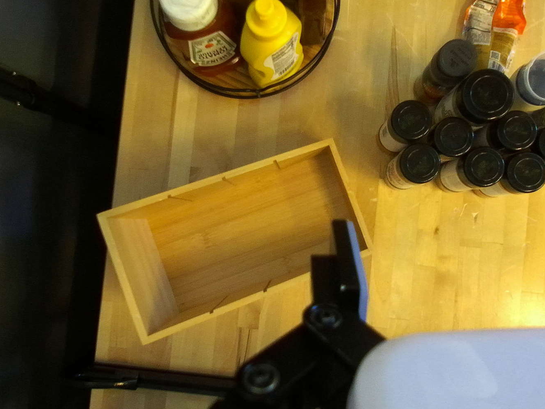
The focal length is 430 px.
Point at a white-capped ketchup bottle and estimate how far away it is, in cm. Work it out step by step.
Location: (188, 25)
Opposite edges: (167, 34), (232, 11)
Apparent span = sqrt((232 - 167)^2 + (34 - 11)^2) = 69 px
True span: about 7.2 cm
Depth = focal length * true span / apparent span = 430 * 7.2 / 69 = 44.9 cm
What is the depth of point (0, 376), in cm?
60.1
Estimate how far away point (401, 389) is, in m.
0.071
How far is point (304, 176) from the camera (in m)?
0.572
